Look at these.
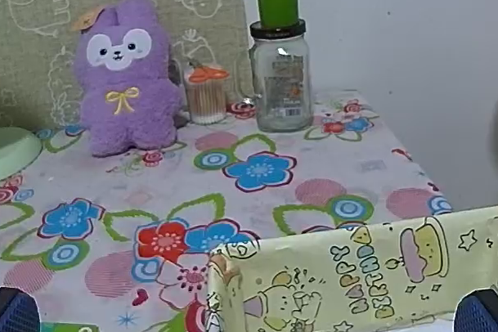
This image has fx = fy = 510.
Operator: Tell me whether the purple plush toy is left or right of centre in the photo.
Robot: left
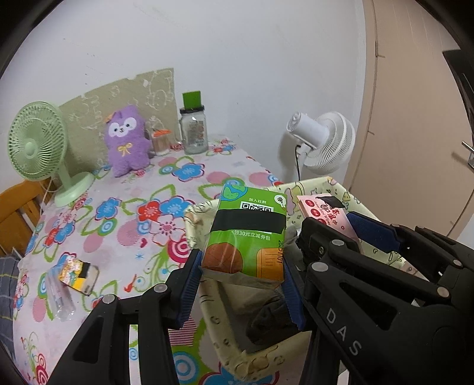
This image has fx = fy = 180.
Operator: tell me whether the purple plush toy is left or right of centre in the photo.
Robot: left
